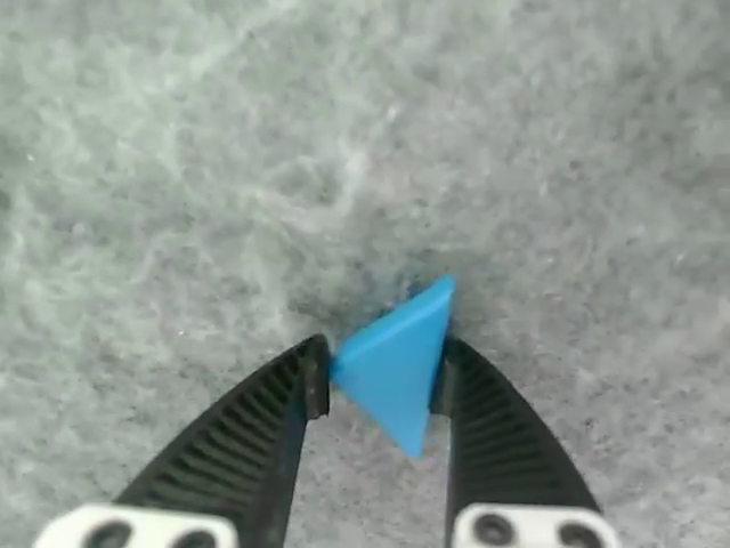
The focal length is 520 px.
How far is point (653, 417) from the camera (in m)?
0.128
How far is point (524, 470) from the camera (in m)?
0.086
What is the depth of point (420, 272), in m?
0.112
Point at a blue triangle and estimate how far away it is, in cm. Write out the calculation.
Position in the image: (394, 367)
Edges: (340, 346), (438, 367)
Apparent size = sqrt((438 - 340)^2 + (367 - 346)^2) = 100 px
True size ≈ 2.2 cm
Distance from the camera = focal length * true size / apparent size = 520 * 2.2 / 100 = 11.4 cm
